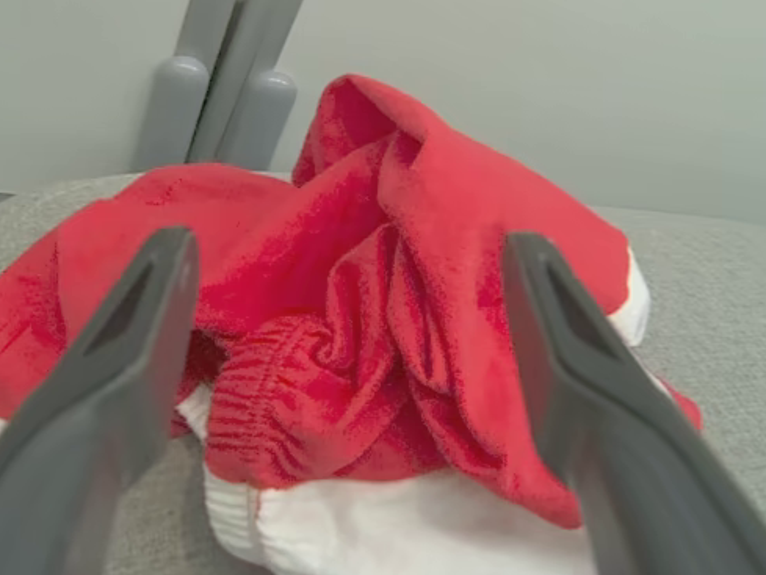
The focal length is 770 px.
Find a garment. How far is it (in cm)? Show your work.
Pixel: (379, 486)
Edges: (242, 556), (457, 133)
Span in pixels = sqrt((457 - 242)^2 + (556 - 133)^2) = 475 px
Physical span: about 10.7 cm
Distance from the camera = focal length * physical span / span in pixels = 770 * 10.7 / 475 = 17.3 cm
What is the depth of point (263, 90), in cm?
58.4
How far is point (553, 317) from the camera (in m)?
0.09
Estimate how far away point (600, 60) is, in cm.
64.9
